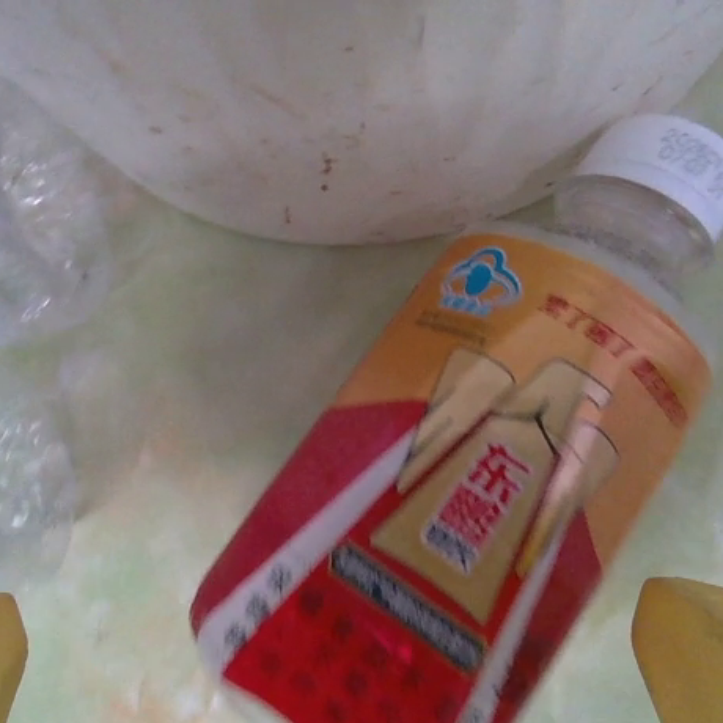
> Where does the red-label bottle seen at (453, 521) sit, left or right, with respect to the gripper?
right
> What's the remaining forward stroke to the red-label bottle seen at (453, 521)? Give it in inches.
0.3
